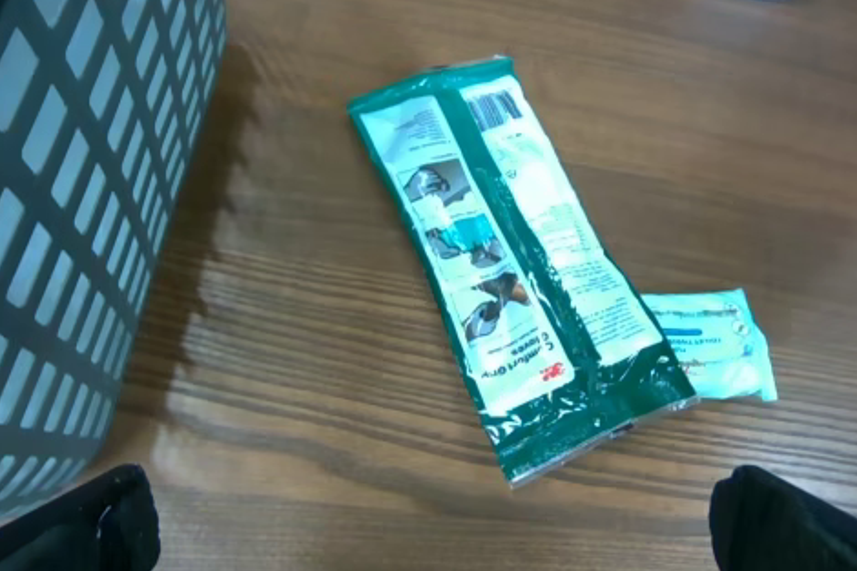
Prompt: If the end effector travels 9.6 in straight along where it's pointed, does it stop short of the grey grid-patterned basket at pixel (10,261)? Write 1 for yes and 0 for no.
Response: 0

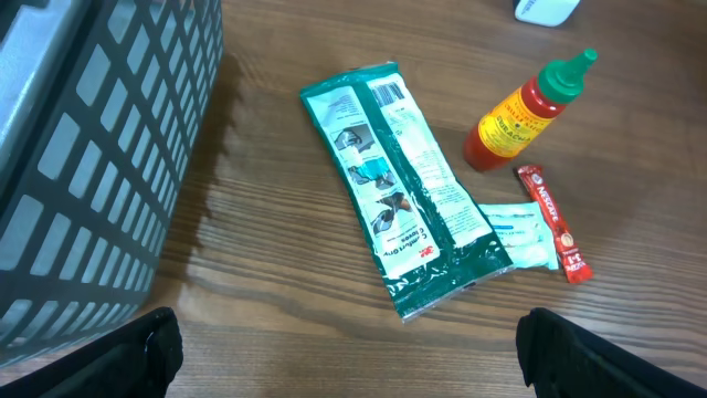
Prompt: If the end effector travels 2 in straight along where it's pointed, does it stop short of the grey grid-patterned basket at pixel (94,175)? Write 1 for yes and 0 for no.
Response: 1

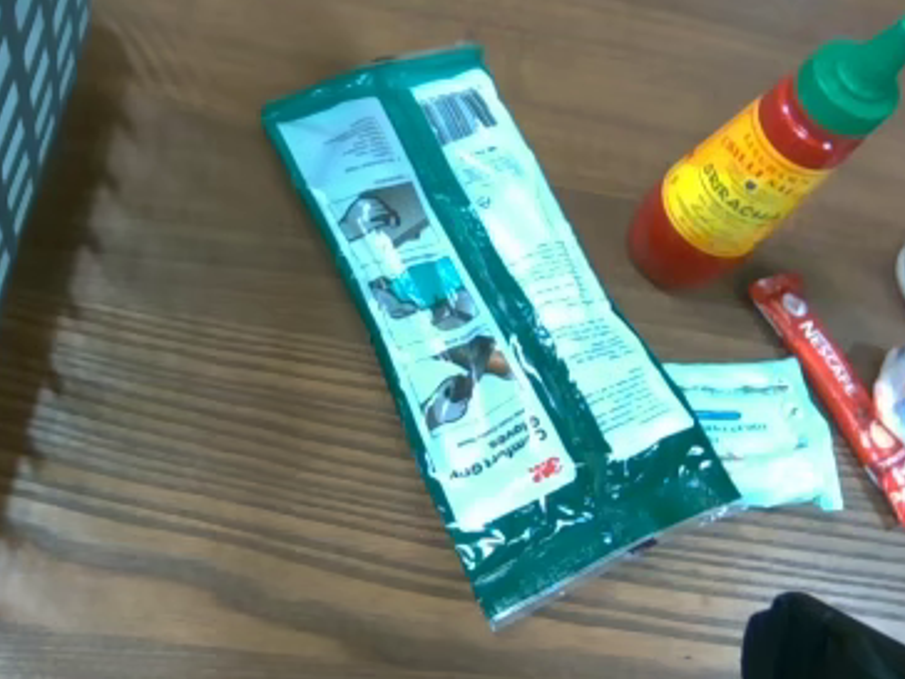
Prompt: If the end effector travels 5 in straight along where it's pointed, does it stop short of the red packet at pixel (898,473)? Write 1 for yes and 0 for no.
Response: 1

